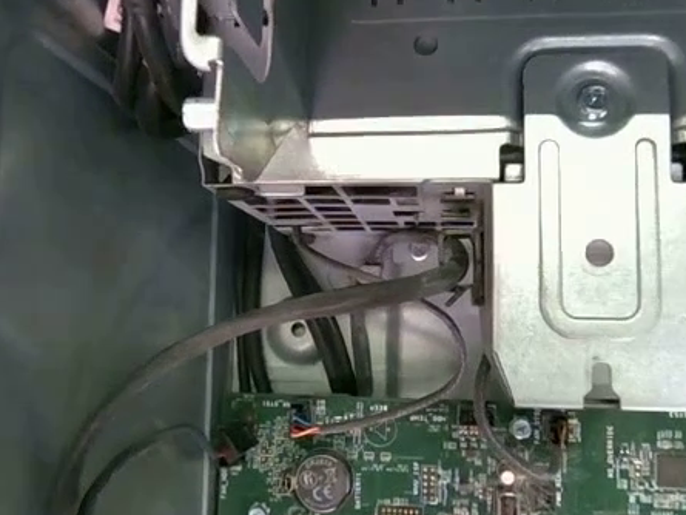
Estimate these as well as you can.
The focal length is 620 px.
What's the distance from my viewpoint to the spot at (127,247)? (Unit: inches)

6.7 in.

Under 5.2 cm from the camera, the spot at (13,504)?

No.

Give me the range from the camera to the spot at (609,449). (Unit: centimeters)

20.9 cm.

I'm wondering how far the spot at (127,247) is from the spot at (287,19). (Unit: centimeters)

7.7 cm.

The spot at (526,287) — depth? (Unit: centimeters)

14.0 cm.

